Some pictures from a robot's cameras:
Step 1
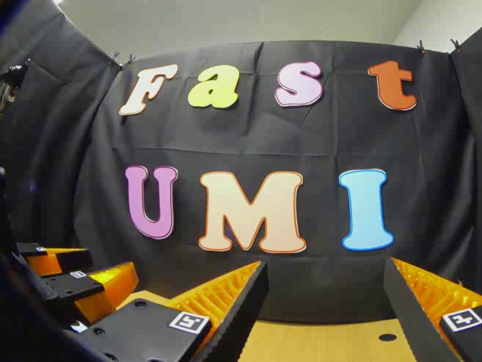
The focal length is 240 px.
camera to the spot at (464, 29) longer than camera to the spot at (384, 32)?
nope
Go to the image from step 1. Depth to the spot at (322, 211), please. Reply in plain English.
Depth: 74.9 centimeters.
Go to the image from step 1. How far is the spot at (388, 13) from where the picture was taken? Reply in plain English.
Looks like 143.5 centimeters.
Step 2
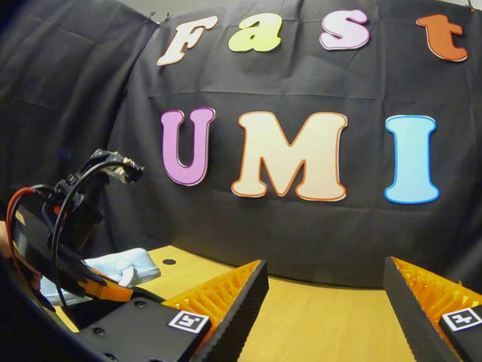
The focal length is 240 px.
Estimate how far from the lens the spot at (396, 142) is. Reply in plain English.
Its depth is about 59.4 centimeters.
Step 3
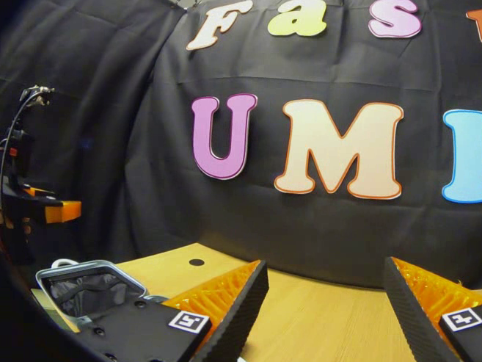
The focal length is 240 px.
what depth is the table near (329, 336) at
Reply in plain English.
The camera is 42.1 centimeters from the table near (329, 336).
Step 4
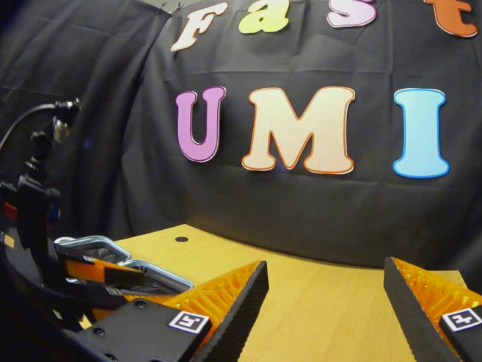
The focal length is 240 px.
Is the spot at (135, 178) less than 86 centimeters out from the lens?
nope
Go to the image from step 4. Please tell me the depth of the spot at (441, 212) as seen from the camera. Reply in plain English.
It's about 50.7 centimeters away.
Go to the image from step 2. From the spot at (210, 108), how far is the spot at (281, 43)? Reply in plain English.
Estimated: 40.2 centimeters.
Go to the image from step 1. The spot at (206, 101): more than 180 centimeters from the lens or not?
nope
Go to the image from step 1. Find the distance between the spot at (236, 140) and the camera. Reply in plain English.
Somewhere near 88.9 centimeters.
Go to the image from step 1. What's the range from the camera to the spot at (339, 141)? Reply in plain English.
The spot at (339, 141) sits about 77.8 centimeters away.
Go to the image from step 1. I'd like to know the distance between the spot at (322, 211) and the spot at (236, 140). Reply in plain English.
Looks like 43.3 centimeters.
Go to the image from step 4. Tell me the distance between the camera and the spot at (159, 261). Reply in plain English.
Its depth is about 72.7 centimeters.
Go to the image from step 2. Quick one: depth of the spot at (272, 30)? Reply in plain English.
Close to 79.9 centimeters.
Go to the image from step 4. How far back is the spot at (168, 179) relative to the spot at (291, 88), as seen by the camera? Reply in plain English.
32.1 centimeters.
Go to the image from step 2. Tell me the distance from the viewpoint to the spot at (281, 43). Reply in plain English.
It's 77.6 centimeters away.
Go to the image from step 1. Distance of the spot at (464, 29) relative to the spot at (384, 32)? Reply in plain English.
It's about 136.5 centimeters.
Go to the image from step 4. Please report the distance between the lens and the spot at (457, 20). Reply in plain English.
Approximately 36.7 centimeters.
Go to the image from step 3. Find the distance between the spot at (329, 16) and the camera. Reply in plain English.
Its depth is about 63.3 centimeters.
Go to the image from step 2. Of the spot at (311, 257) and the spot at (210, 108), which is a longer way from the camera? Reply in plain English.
The spot at (210, 108) is the farther one.
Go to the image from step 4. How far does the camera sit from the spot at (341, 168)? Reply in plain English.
It's 66.4 centimeters away.
